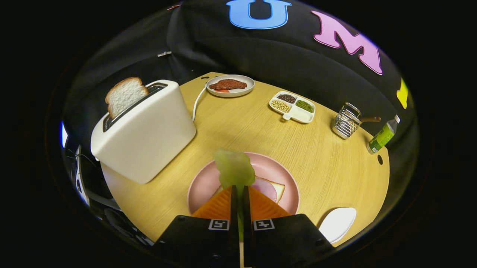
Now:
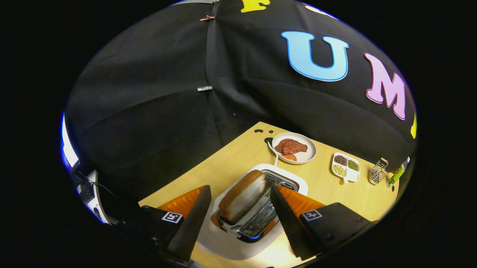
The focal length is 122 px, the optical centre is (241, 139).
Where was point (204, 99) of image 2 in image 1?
[165, 63]
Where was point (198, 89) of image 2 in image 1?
[158, 55]
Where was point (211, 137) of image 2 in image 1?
hidden
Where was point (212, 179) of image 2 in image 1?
hidden
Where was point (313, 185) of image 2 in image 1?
[241, 116]
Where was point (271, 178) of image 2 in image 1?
[155, 88]
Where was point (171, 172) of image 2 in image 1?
hidden
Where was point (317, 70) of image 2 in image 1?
[256, 22]
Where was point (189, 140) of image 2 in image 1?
hidden
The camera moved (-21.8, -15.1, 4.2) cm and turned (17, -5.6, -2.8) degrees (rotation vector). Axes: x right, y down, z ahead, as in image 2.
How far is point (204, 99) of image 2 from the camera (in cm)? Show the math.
In image 1: (165, 63)
Lens distortion: too large to triangulate
Depth ≈ 74.8 cm
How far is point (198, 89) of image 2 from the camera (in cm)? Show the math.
In image 1: (158, 55)
Lens distortion: too large to triangulate
Depth ≈ 68.0 cm
